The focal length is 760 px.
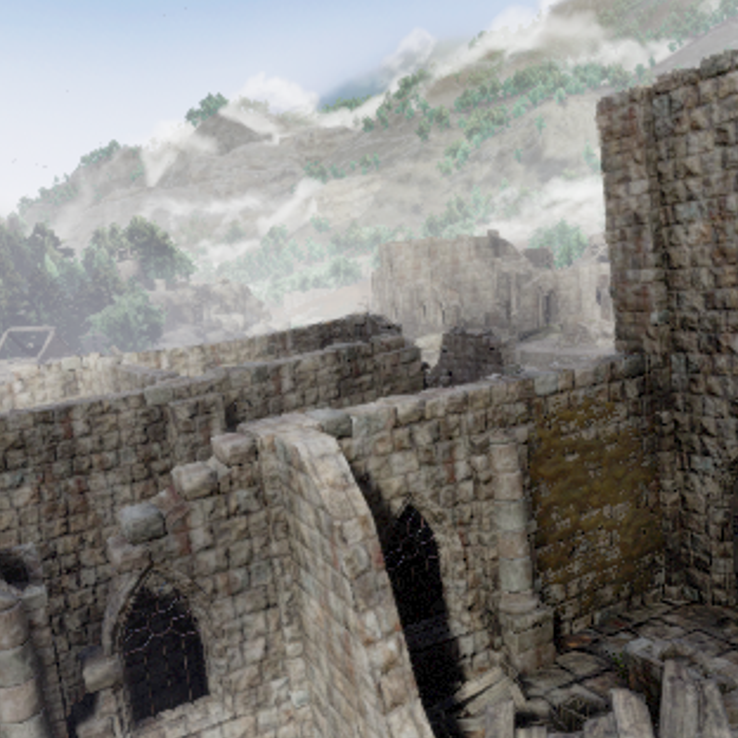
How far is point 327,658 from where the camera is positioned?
13.1m

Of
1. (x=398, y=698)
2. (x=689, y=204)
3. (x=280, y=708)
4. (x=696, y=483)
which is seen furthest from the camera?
(x=696, y=483)

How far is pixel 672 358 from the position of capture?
1837 cm

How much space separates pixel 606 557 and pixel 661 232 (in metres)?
7.53

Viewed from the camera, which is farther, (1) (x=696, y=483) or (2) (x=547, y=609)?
(1) (x=696, y=483)

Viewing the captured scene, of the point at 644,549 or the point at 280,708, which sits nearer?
the point at 280,708

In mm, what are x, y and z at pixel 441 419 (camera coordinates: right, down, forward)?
(1394, 1069, 15672)

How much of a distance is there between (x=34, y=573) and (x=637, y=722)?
9.85m

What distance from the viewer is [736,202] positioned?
1627cm

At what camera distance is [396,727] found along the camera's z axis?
11359mm

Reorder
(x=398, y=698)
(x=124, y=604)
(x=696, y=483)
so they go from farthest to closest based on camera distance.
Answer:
(x=696, y=483) → (x=124, y=604) → (x=398, y=698)

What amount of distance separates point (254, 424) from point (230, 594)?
319 cm

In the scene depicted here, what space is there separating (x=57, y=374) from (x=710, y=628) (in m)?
20.1

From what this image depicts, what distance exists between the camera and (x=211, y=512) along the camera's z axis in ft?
43.9

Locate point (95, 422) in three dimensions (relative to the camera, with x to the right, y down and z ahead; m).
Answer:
(-6.00, 1.19, 15.97)

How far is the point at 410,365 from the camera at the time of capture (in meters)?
19.9

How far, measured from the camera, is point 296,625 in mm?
14126

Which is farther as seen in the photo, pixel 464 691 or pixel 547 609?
pixel 547 609

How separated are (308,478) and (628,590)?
10.00 meters

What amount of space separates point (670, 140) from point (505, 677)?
11.9 m

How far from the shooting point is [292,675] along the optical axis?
14.2m

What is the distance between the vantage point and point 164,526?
509 inches

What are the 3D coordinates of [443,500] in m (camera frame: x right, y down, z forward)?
(1.46, 2.74, 15.83)
